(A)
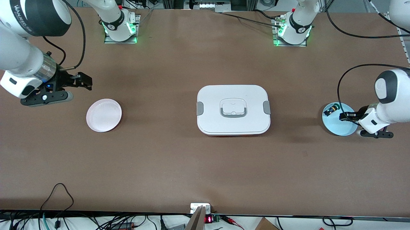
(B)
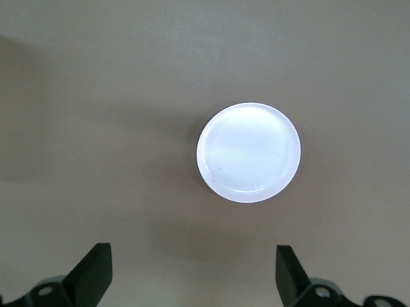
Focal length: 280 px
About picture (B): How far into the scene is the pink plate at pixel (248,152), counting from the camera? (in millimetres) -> Its depth is about 509mm.
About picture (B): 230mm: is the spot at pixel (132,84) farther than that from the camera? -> Yes.
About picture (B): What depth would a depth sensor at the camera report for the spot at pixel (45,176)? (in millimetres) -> 534mm, roughly.
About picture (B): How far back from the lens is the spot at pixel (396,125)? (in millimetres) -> Depth: 496mm.
